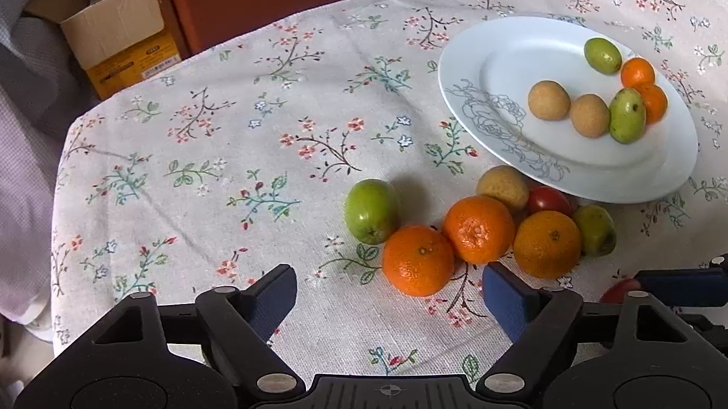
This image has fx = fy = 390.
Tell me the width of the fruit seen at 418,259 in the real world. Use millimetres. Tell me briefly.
The fruit seen at 418,259: about 32 mm.

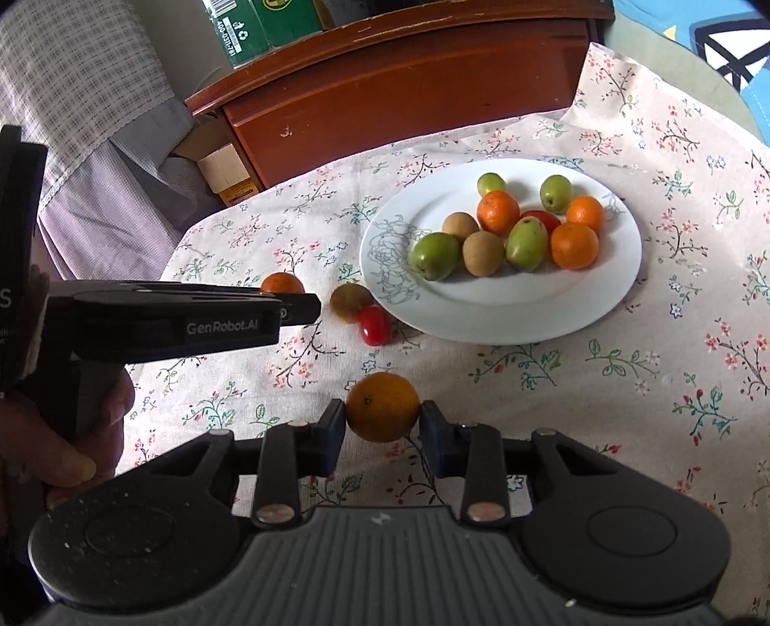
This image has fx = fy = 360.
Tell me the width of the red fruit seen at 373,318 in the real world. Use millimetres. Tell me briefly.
The red fruit seen at 373,318: about 19 mm.

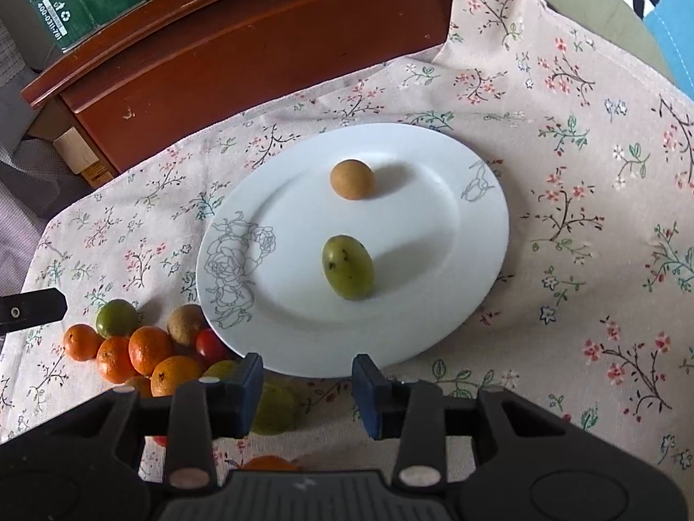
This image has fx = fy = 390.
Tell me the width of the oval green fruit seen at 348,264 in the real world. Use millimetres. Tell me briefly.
The oval green fruit seen at 348,264: about 26 mm.

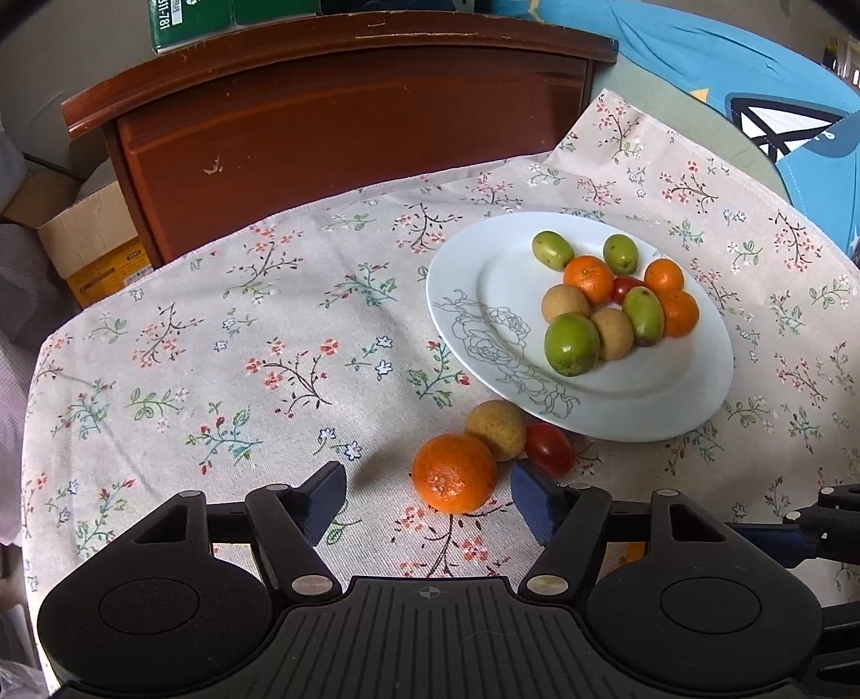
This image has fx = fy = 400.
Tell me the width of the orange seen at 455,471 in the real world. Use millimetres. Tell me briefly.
The orange seen at 455,471: about 34 mm.

